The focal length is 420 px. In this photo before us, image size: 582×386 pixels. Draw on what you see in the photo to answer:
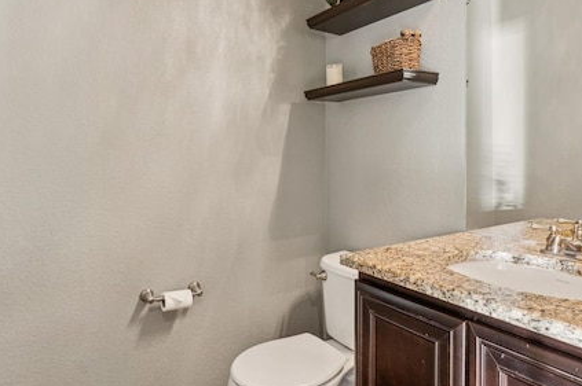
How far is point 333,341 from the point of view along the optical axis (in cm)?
195

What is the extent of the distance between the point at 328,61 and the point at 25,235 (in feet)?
5.09

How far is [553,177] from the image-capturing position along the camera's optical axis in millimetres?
1238

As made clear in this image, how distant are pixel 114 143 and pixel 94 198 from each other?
221 millimetres

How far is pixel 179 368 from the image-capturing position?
1836 mm

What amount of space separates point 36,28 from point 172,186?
2.43 feet

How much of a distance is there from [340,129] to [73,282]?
135cm

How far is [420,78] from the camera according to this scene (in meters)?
1.54

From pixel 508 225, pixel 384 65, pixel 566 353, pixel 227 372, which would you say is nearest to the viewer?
pixel 566 353

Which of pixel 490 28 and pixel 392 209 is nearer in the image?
pixel 490 28

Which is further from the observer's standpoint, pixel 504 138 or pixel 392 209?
pixel 392 209

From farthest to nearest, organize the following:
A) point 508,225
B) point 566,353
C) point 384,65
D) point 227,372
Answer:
point 227,372 > point 384,65 > point 508,225 > point 566,353

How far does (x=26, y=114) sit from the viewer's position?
146 cm

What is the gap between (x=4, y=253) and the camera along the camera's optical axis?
1463 millimetres

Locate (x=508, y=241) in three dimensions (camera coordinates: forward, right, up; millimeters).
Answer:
(1292, 680, -148)

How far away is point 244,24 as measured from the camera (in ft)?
6.14

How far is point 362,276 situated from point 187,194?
93 centimetres

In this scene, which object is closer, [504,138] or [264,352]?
[504,138]

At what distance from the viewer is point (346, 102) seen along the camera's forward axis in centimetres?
207

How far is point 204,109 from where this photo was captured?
1.80 m

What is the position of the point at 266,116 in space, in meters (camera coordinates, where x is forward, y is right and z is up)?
(1.98, -0.12, 0.37)

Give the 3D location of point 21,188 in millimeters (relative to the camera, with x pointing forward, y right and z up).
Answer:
(1473, -927, 18)

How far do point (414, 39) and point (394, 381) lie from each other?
1223 millimetres
